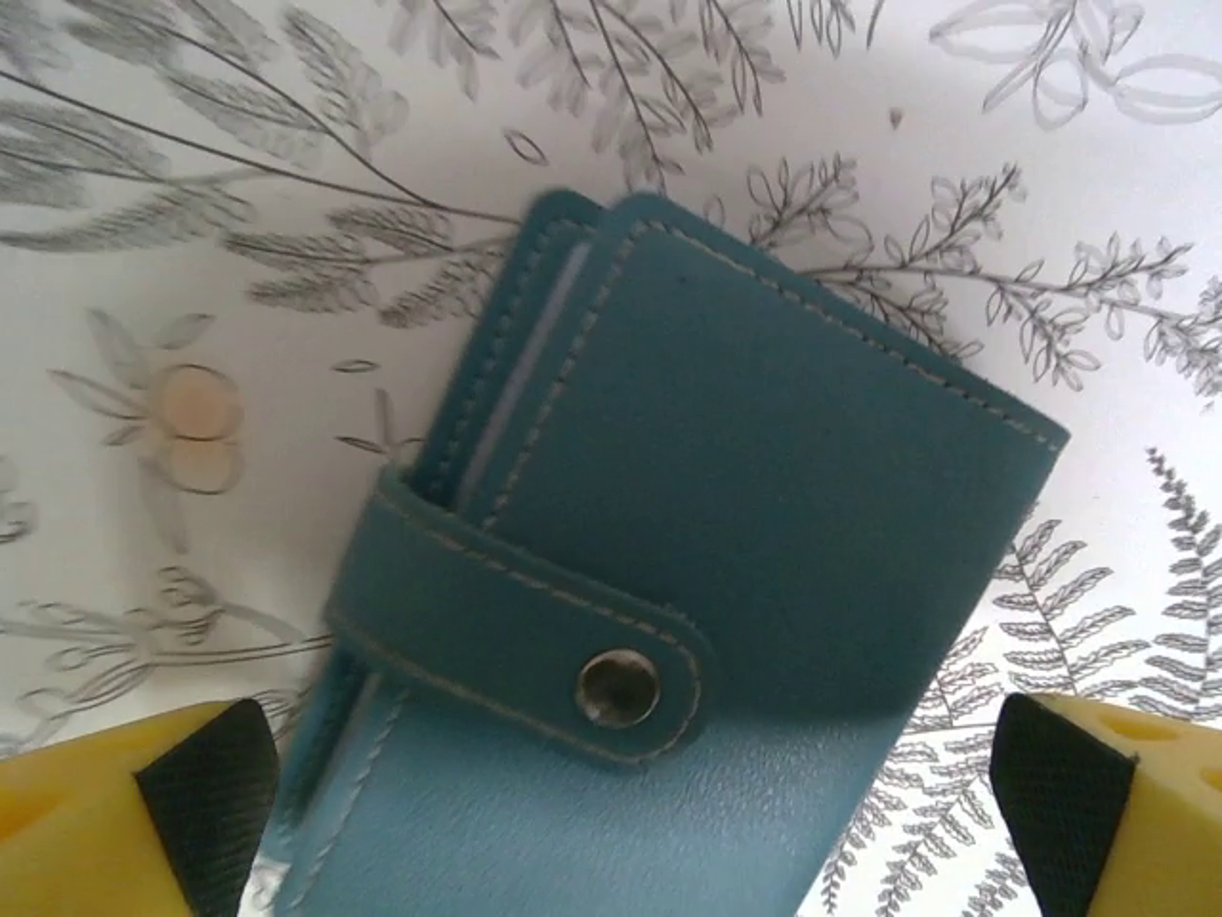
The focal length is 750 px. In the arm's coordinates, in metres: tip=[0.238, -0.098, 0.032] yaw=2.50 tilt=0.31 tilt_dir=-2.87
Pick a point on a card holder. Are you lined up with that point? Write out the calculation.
Card holder: at (673, 572)
Going straight down, the gripper lands at: (631, 732)
Offset right in the picture ≈ 0.005 m
Offset up in the picture ≈ 0.021 m
Picture right, in the arm's axes = (cos(yaw), sin(yaw)) = (cos(2.50), sin(2.50)) = (-0.801, 0.598)
Picture up, in the arm's axes = (-sin(yaw), cos(yaw)) = (-0.598, -0.801)
Move = offset right · picture right + offset up · picture up = 0.005 · (-0.801, 0.598) + 0.021 · (-0.598, -0.801) = (-0.017, -0.014) m
Goal = tip + move = (0.238, -0.098) + (-0.017, -0.014) = (0.221, -0.112) m
Length of the move = √((-0.017)² + (-0.014)²) = 0.022 m
Lined up (within 0.02 m)? 0.022 ≥ 0.02, so no
